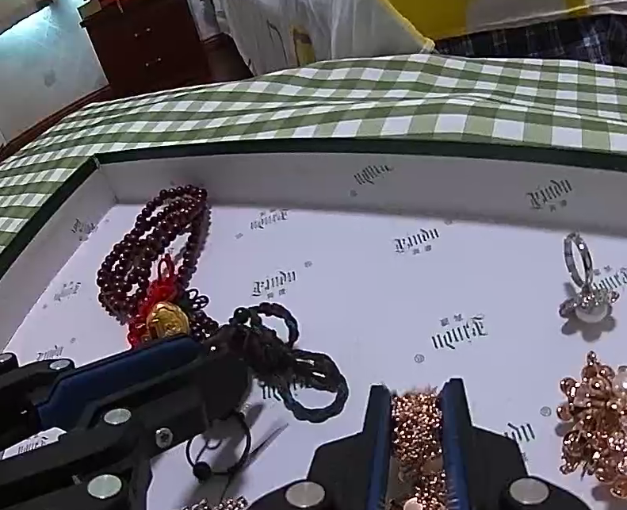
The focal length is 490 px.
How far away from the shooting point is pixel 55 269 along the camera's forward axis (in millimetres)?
253

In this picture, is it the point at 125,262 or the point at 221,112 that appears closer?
the point at 125,262

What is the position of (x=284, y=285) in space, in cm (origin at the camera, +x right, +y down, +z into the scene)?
(-1.1, 1.2, 19.3)

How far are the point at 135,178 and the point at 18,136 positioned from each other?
2541 millimetres

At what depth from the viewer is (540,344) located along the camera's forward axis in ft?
0.46

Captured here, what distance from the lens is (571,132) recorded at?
205 millimetres

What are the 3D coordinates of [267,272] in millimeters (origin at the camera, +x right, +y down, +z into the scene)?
(-19, 7, 202)

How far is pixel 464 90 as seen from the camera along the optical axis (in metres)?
0.31

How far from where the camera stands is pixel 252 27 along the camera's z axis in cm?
97.4

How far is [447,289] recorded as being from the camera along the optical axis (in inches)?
6.61

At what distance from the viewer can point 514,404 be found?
0.13 metres

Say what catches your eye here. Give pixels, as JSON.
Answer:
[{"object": "gold chain", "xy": [418, 441]}, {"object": "silver ring", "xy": [583, 282]}]

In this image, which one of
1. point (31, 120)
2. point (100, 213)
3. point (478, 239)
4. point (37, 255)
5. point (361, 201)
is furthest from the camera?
point (31, 120)

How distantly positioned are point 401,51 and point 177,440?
352 mm

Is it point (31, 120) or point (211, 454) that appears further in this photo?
point (31, 120)

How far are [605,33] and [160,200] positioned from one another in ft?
1.44

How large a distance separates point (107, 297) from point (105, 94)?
241.4 cm

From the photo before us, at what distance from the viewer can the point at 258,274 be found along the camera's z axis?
0.20 m
